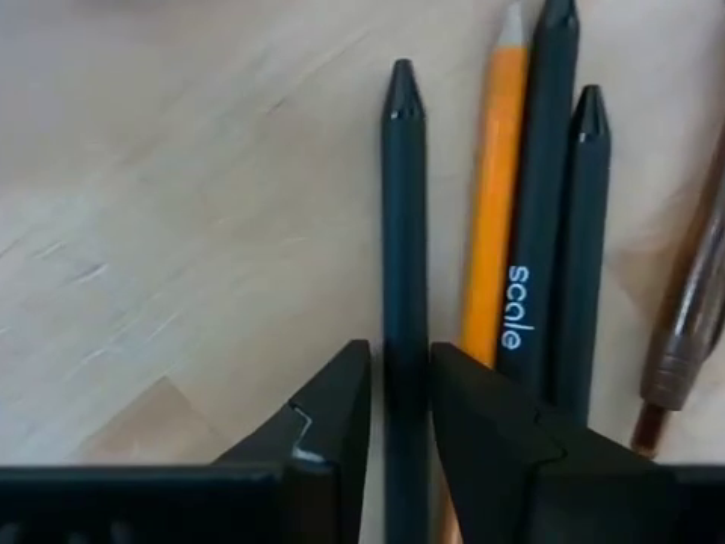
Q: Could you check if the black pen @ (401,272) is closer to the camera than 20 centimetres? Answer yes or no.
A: yes
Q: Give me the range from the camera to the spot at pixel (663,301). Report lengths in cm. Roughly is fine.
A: 12 centimetres
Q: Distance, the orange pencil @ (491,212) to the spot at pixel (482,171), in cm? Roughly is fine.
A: 1 centimetre
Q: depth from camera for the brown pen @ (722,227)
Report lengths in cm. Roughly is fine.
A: 11 centimetres
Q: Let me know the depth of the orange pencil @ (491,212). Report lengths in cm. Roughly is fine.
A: 11 centimetres
